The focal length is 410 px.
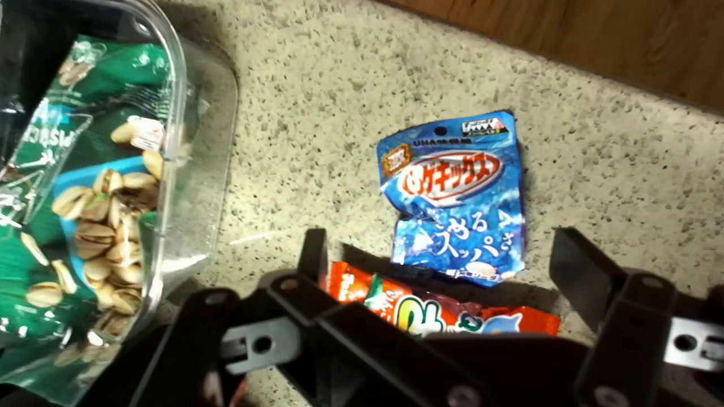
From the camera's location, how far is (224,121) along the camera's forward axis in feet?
0.887

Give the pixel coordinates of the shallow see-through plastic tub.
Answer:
(207, 170)

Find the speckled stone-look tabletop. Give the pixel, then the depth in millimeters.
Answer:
(305,141), 276 millimeters

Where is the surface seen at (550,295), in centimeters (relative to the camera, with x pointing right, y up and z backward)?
(11.6, -5.7, -25.8)

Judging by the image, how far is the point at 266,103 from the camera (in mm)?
278

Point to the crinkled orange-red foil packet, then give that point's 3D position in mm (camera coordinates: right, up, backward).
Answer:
(418,311), at (33, -65, -252)

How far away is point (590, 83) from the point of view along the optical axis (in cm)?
23.4

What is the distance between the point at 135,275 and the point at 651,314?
0.238 meters

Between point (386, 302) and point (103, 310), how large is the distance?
6.58 inches

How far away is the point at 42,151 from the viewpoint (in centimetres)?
23.2

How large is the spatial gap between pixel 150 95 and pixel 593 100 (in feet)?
0.829

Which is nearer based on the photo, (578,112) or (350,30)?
(578,112)

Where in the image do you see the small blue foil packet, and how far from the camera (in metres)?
(463,208), 0.233 metres

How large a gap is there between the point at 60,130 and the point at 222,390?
0.713 ft

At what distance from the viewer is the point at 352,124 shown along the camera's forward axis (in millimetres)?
267

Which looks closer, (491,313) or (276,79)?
(491,313)

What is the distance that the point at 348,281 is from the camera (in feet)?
0.888

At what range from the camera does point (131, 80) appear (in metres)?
0.239

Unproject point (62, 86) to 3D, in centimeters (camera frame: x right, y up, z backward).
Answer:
(-17.5, 6.8, -24.0)

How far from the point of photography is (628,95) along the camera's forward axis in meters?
0.231
